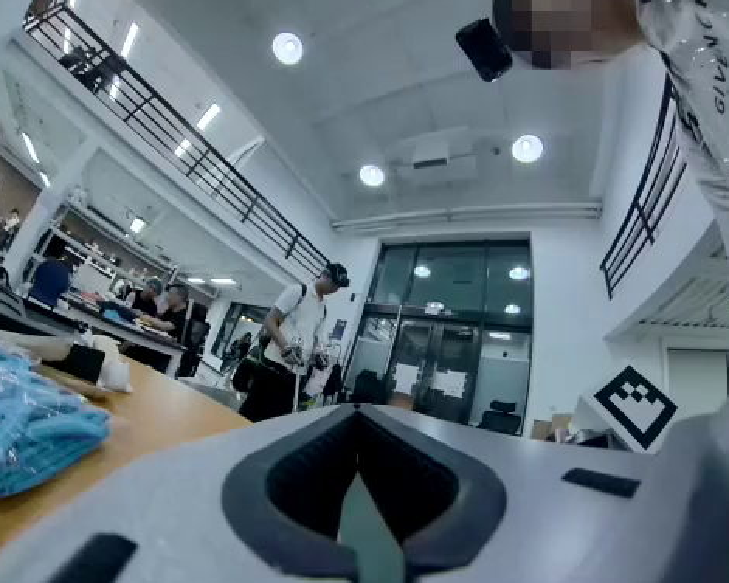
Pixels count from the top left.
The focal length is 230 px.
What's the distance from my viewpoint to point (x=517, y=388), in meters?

about 3.369 meters

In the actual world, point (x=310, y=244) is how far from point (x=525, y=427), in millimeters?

about 4828 millimeters

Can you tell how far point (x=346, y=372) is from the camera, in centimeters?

about 419.3 centimeters

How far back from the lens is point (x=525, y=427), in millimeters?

about 2807 millimeters

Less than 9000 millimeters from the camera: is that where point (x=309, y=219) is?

yes

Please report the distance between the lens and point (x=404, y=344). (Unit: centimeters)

about 435.2 centimeters

